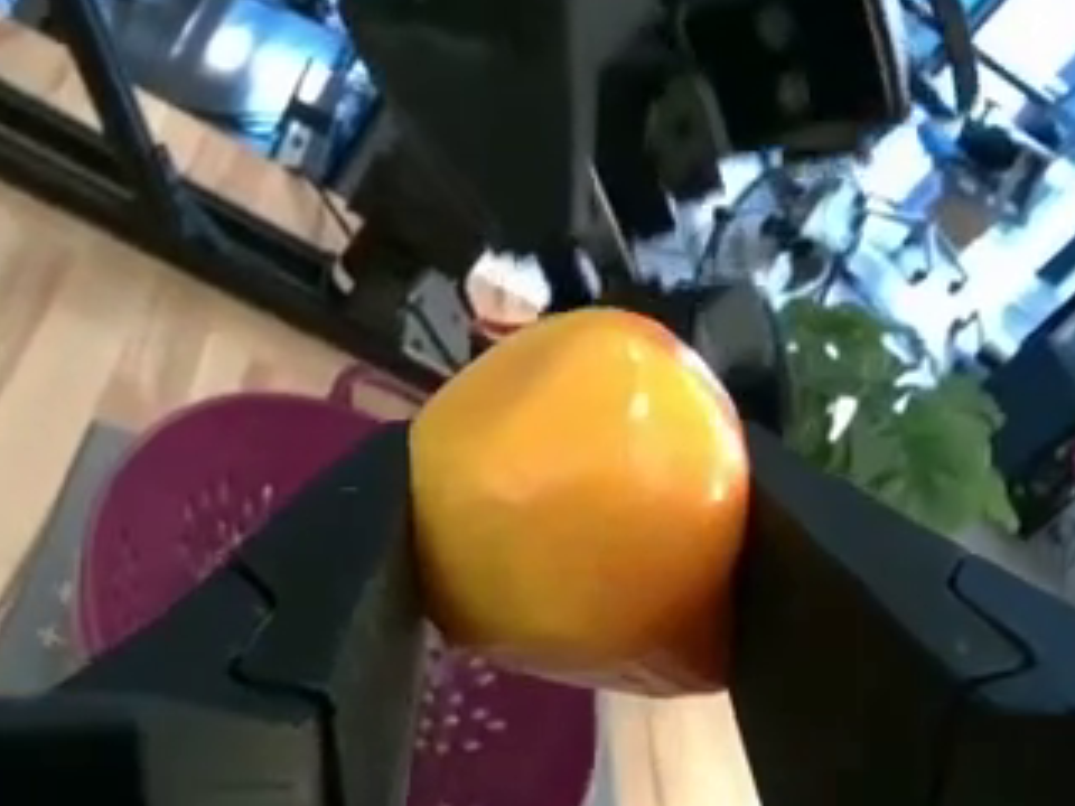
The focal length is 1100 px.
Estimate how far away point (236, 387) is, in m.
0.64
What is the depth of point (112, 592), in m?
0.27
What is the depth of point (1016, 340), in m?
3.90
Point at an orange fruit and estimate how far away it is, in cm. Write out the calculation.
Location: (582, 495)
Endpoints: (581, 310), (581, 683)
Span in the image = 683 - 310 = 373 px
Physical span ≈ 3.2 cm
Distance = focal length × physical span / span in the image = 1100 × 3.2 / 373 = 9.4 cm
